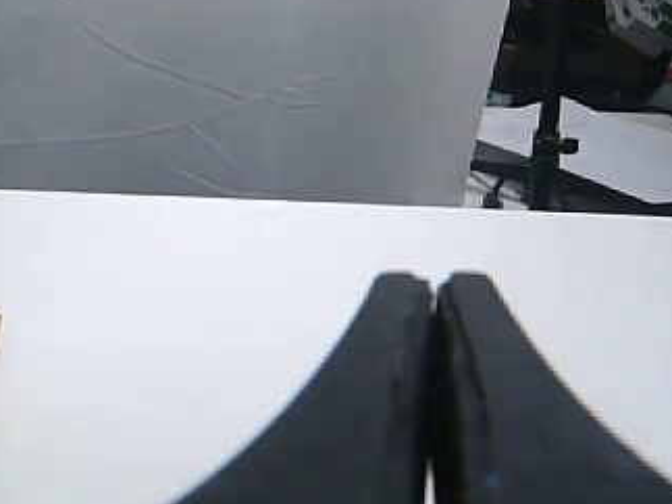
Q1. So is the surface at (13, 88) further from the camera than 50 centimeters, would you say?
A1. Yes.

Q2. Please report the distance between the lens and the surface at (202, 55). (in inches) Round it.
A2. 40 inches, roughly.

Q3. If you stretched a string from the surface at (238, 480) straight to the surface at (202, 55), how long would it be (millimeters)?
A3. Roughly 976 millimeters.

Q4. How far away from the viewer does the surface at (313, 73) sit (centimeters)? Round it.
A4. Roughly 103 centimeters from the viewpoint.

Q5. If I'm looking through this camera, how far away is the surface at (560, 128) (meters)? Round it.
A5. The surface at (560, 128) sits about 1.10 meters away.

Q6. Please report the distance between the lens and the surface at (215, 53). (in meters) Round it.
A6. The camera is 1.02 meters from the surface at (215, 53).

